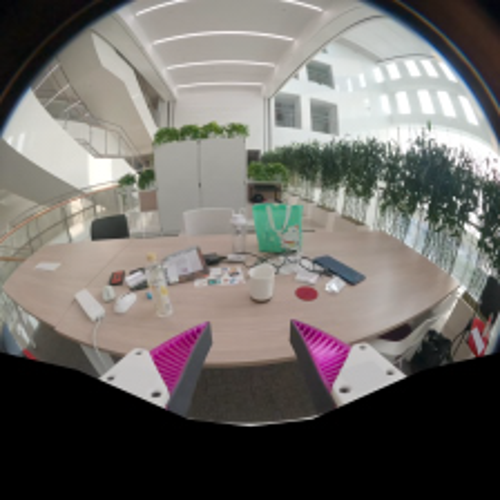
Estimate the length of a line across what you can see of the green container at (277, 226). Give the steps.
True span ≈ 23.3 cm
Opposite edges: (255, 228), (300, 228)
Apparent span = 300 - 255 = 45 px
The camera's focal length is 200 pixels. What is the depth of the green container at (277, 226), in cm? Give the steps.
Depth = focal length · true span / apparent span = 200 · 23.3 / 45 = 103.6 cm
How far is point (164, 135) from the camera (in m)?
2.708
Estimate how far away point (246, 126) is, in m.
2.933
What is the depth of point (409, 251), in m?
1.089
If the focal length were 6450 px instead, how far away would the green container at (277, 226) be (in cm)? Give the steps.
Depth = focal length · true span / apparent span = 6450 · 23.3 / 45 = 3339.7 cm
